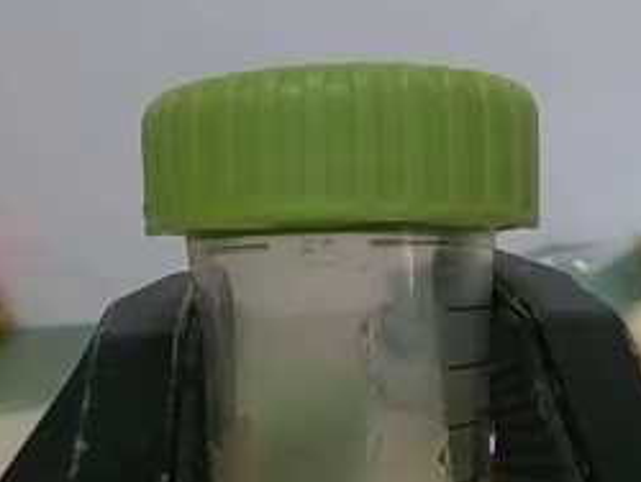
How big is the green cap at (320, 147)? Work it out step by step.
Actual size: about 3.4 cm
Opposite edges: (144, 151), (536, 143)
Apparent size = sqrt((536 - 144)^2 + (151 - 143)^2) = 392 px
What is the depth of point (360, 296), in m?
0.081
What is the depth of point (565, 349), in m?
0.078
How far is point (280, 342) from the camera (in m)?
0.083
